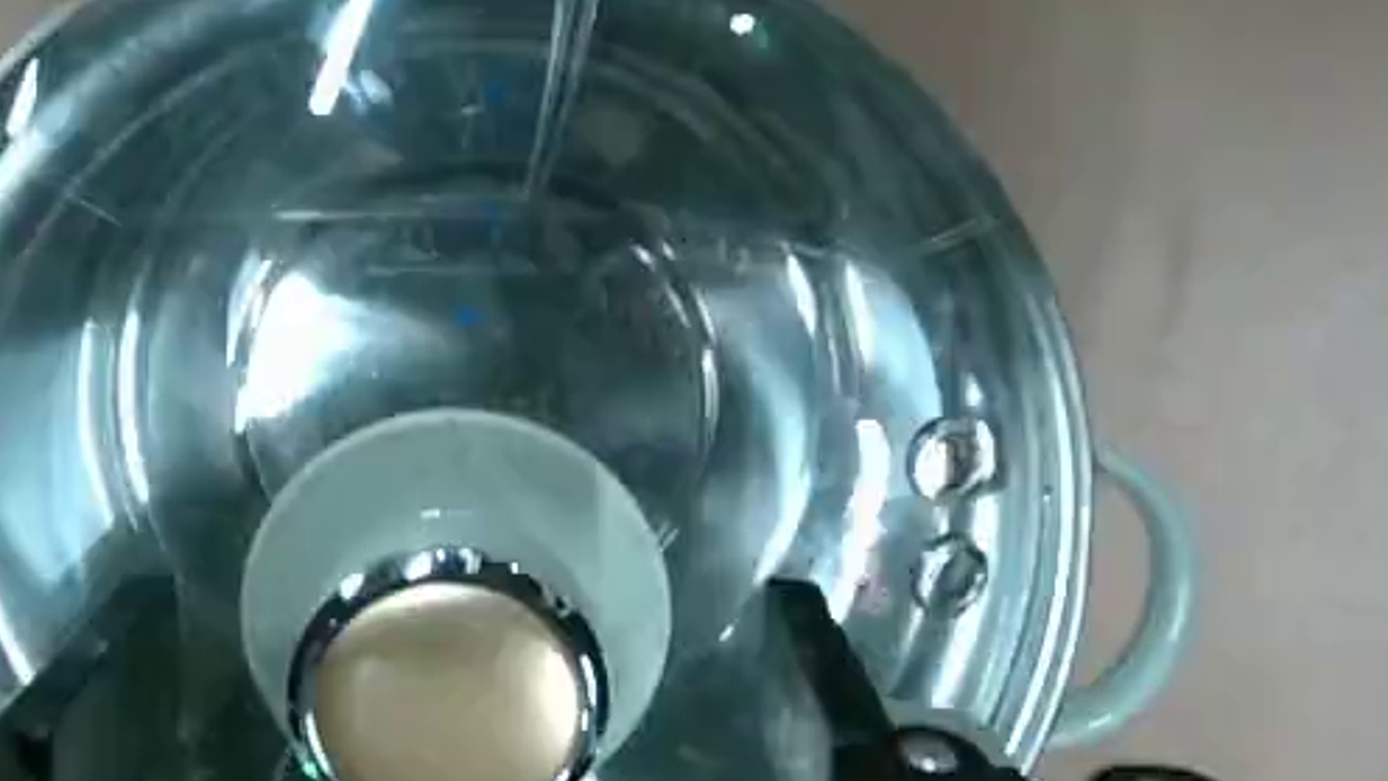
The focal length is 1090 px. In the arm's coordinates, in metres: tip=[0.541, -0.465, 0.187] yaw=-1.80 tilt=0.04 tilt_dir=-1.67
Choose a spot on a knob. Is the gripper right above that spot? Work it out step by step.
Knob: at (446, 673)
Spot straight below the gripper: (476, 605)
Gap right in the image: about -0.004 m
Gap up in the image: about 0.003 m
Image right, in the arm's axes = (cos(yaw), sin(yaw)) = (cos(-1.80), sin(-1.80)) = (-0.227, -0.974)
Image up, in the arm's axes = (-sin(yaw), cos(yaw)) = (0.974, -0.227)
Move = gap right * image right + gap up * image up = -0.004 * (-0.227, -0.974) + 0.003 * (0.974, -0.227) = (0.004, 0.003) m
Goal = tip + move = (0.541, -0.465) + (0.004, 0.003) = (0.545, -0.462) m
Distance to move = sqrt(0.004^2 + 0.003^2) = 0.005 m
Lined up (within 0.02 m)? 0.005 < 0.02, so yes
